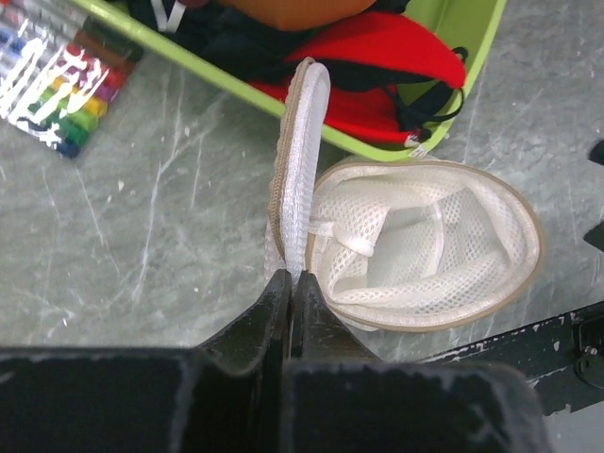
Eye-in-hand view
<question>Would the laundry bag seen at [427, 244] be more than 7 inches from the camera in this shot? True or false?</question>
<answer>true</answer>
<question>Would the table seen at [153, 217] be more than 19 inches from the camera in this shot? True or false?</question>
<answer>false</answer>
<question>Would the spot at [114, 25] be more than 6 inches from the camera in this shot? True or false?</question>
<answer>true</answer>
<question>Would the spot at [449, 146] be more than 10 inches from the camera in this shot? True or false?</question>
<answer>true</answer>
